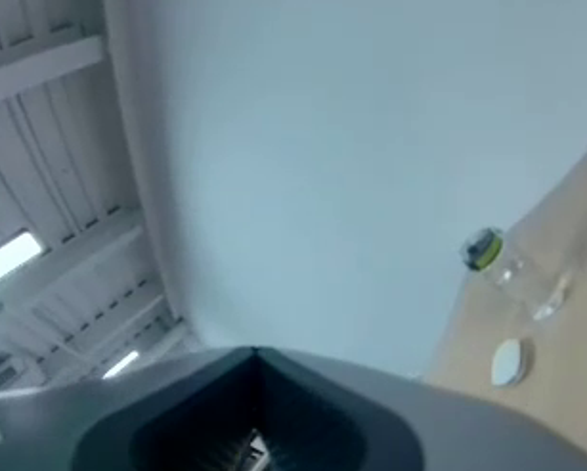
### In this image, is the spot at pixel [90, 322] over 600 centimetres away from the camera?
No.

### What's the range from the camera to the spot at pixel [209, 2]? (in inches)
29.6 inches.

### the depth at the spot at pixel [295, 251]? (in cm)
129.3 centimetres.

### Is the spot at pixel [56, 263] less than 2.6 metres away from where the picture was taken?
Yes.

